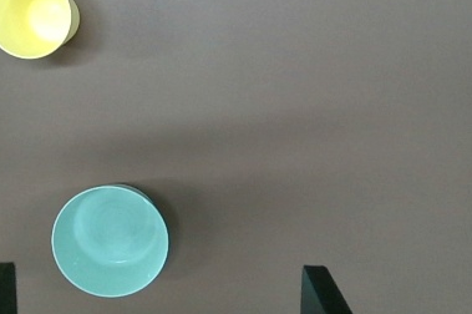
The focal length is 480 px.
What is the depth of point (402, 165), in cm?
53.4
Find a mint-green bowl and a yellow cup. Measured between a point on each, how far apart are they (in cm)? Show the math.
Mint-green bowl: pixel (108, 231), depth ≈ 54.3 cm
Yellow cup: pixel (31, 16), depth ≈ 49.9 cm
Gap across the image ≈ 24.6 cm
Depth gap = 54.3 - 49.9 = 4.4 cm
Total distance = √(gap across the image² + depth gap²) = √(24.6² + 4.4²) = 25.0 cm
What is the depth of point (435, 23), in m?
0.510
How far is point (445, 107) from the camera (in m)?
0.525
